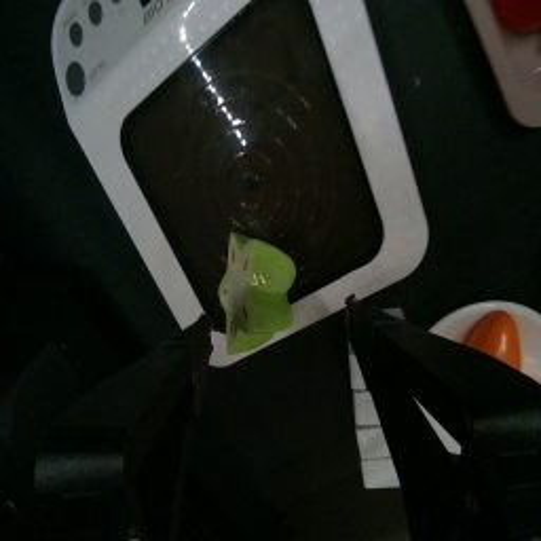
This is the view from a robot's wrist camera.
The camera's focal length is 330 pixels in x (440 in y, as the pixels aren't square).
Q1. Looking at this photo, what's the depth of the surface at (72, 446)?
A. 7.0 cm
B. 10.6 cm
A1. A.

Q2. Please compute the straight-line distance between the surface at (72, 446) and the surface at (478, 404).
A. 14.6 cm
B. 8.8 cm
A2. B.

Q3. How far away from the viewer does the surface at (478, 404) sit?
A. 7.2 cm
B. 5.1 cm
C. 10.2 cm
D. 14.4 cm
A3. A.

